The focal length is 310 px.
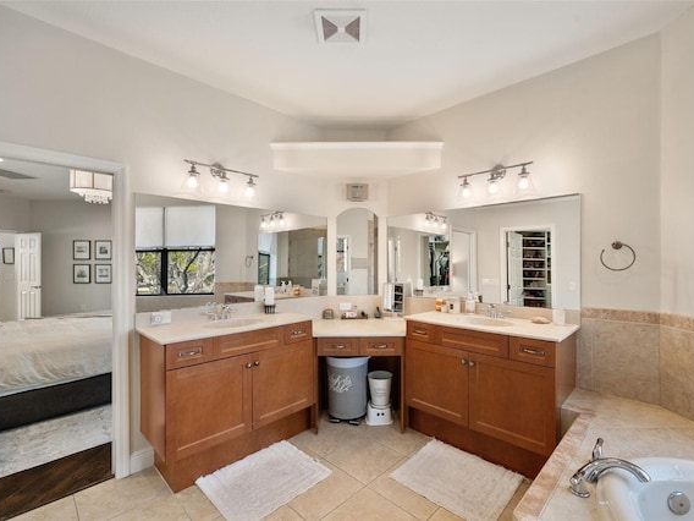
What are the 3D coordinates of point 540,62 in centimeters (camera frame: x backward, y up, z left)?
(-223, 146, -143)

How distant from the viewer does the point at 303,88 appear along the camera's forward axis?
2.61 meters

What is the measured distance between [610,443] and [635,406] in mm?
594

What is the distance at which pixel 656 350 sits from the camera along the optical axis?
191 centimetres

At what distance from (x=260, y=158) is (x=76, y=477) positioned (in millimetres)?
2683

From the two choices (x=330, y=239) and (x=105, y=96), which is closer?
(x=105, y=96)

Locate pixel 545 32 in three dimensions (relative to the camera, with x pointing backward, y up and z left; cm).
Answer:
(-192, 145, -126)

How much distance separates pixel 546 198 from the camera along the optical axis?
2329 mm

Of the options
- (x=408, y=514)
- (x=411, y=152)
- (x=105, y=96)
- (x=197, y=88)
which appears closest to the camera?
(x=408, y=514)

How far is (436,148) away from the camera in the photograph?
9.64 ft

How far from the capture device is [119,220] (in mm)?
2131

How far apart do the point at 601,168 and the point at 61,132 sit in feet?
11.5

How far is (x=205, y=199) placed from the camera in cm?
256

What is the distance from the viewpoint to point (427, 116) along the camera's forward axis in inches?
120

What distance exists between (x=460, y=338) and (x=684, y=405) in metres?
1.28

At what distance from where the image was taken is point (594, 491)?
1.19 metres

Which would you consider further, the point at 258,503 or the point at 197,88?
the point at 197,88

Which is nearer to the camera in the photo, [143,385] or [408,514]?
[408,514]

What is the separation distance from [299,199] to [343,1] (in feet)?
5.62

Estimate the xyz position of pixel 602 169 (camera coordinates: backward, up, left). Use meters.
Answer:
(-2.09, 0.64, -1.79)

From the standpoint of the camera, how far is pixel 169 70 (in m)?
2.34

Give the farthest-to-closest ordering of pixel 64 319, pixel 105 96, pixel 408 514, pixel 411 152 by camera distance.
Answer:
1. pixel 64 319
2. pixel 411 152
3. pixel 105 96
4. pixel 408 514

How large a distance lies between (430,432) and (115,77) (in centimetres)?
346
